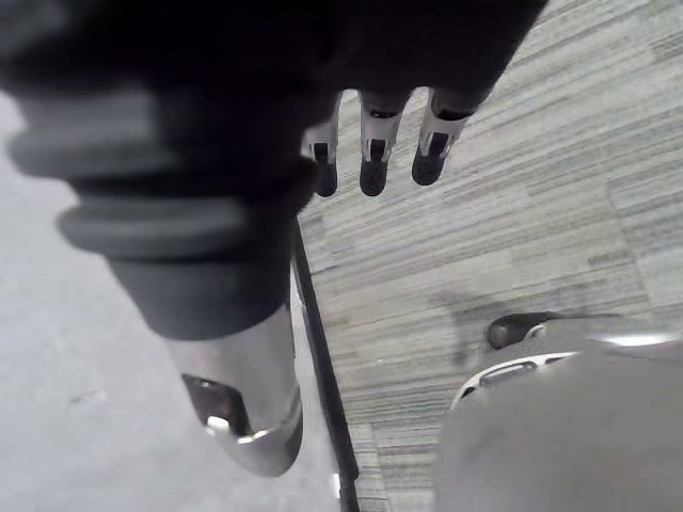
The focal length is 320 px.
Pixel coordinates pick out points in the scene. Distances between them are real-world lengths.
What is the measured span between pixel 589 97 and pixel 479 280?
1.170ft

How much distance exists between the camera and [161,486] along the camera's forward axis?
0.362 m

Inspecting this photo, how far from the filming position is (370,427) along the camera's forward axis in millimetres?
670

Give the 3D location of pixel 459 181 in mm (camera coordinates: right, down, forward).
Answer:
(248, -167, 624)

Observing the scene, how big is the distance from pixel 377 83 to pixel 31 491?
406 mm

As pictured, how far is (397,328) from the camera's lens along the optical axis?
65.8 cm

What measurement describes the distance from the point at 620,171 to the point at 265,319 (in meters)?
0.676

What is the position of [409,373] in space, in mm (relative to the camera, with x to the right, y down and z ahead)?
(155, 212, 640)

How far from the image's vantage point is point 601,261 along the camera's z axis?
0.513 meters

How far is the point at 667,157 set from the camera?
19.12 inches

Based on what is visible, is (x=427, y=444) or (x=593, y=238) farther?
(x=427, y=444)

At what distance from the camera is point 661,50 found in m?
0.495

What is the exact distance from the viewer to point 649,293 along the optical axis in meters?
0.482

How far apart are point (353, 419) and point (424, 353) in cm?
21.5

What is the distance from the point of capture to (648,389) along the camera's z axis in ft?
0.525

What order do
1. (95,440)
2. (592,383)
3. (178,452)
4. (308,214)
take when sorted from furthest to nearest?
1. (308,214)
2. (178,452)
3. (95,440)
4. (592,383)

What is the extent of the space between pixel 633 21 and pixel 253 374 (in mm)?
813

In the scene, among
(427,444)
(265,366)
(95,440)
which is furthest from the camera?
(427,444)

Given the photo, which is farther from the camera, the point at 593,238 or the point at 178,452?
the point at 593,238

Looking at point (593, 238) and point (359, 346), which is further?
point (359, 346)

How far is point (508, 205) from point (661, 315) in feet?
0.909

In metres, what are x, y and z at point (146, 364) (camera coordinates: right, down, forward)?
(-0.227, 0.119, 0.393)

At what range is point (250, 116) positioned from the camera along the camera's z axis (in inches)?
1.72
